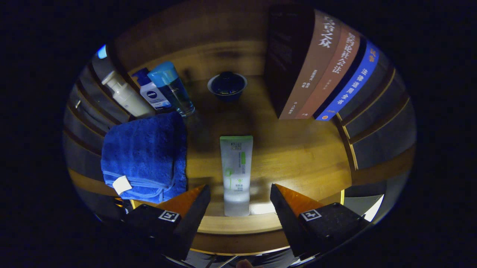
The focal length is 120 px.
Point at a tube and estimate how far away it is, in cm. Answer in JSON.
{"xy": [236, 174], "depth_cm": 18.2}
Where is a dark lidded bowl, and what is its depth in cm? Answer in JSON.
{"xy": [227, 85], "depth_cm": 20.5}
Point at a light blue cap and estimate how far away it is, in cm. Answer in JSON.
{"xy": [163, 74], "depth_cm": 11.8}
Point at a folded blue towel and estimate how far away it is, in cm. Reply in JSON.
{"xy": [145, 155], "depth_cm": 13.8}
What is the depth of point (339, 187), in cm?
16.9
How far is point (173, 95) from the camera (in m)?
0.17
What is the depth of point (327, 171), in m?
0.18
